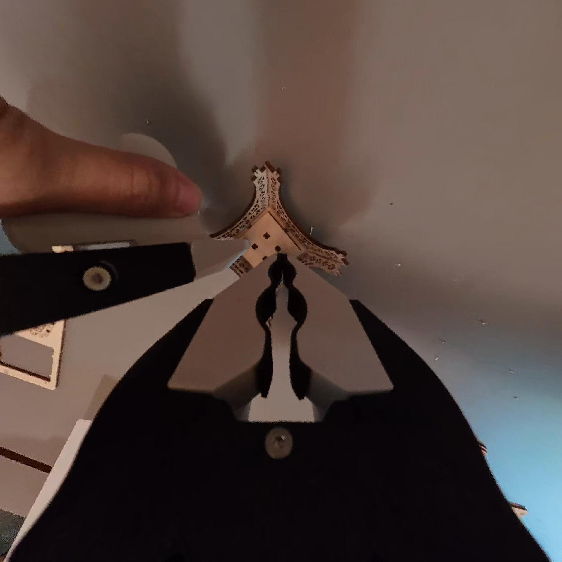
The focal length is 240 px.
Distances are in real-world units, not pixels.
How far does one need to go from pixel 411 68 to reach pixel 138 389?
18.1cm

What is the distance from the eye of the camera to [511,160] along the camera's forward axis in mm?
134

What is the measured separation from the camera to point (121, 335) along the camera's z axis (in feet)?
0.664

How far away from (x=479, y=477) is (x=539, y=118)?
17.6 cm

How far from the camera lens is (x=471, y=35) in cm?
11.3

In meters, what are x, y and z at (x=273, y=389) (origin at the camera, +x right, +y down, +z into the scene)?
(-0.007, 0.102, 0.222)

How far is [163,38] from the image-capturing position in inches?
4.69

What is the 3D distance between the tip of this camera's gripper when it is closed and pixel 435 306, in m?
0.122

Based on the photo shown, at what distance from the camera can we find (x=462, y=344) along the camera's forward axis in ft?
0.621

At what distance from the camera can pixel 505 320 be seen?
17.8 centimetres

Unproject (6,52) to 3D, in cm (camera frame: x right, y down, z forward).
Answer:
(-14.5, -12.1, 12.4)

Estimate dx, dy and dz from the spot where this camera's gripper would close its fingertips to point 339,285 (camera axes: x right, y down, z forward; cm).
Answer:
(4.3, 1.8, 2.0)

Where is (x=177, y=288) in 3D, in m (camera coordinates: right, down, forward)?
(-0.079, 0.006, 0.181)

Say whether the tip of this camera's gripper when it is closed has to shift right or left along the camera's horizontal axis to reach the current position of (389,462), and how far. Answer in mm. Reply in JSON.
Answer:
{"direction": "right", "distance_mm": 22}

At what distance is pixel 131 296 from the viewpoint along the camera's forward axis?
0.065m

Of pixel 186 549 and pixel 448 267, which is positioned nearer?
pixel 186 549

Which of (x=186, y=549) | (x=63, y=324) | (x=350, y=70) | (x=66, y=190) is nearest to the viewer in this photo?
(x=186, y=549)

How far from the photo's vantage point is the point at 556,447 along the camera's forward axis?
236mm

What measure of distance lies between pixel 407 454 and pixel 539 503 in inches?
16.92

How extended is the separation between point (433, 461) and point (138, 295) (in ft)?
0.264

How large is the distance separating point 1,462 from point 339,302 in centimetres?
47.9

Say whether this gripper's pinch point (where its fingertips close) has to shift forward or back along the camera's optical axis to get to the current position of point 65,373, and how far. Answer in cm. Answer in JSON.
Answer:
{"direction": "forward", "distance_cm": 7.2}

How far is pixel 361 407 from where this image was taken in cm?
6.1

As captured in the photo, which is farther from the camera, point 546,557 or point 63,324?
point 63,324

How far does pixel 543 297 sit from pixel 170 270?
242 mm

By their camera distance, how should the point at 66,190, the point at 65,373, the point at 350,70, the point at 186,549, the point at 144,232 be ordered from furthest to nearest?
the point at 65,373
the point at 350,70
the point at 144,232
the point at 66,190
the point at 186,549

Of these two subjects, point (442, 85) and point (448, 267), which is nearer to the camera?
point (442, 85)
